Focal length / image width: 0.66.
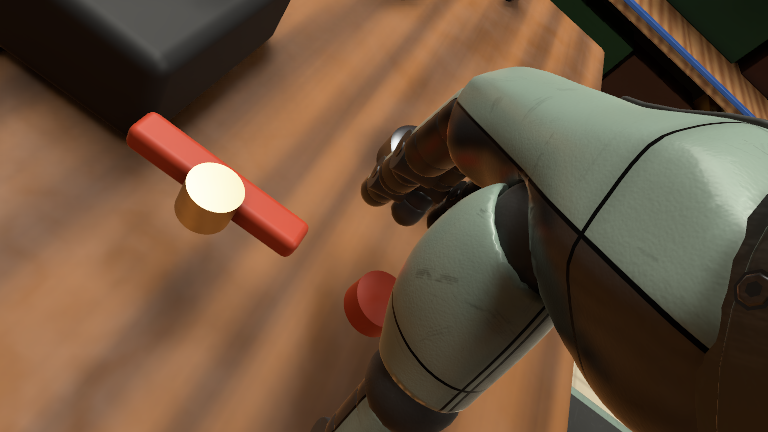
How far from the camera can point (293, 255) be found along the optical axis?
0.254 meters

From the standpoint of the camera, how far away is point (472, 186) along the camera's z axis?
204mm

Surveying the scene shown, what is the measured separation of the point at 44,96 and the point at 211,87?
0.259 feet

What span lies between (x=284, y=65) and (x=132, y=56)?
129 millimetres

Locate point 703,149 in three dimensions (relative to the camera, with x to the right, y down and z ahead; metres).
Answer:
(0.040, -0.008, 0.064)

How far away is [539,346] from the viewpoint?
1.040 feet

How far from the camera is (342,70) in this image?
0.347m

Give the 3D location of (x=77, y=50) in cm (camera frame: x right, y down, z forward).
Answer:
(-12.3, -6.6, 20.6)

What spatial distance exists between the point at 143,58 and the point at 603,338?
0.643 ft

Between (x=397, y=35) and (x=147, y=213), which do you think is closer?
(x=147, y=213)

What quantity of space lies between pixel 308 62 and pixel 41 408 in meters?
0.239

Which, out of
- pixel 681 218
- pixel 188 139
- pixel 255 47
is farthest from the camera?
pixel 255 47

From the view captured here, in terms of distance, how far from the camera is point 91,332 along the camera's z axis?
190mm

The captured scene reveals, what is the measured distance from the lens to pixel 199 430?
194mm

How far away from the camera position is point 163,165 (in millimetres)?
178

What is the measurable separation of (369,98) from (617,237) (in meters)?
0.297

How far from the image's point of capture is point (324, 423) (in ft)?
0.432

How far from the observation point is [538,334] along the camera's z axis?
0.307 feet

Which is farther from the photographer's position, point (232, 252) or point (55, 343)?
point (232, 252)

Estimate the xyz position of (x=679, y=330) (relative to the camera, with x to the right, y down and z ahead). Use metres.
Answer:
(0.032, 0.013, 0.056)

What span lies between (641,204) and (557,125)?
0.091 feet

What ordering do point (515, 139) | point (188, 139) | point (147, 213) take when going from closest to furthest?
point (515, 139) → point (188, 139) → point (147, 213)

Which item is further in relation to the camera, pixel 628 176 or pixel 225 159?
pixel 225 159
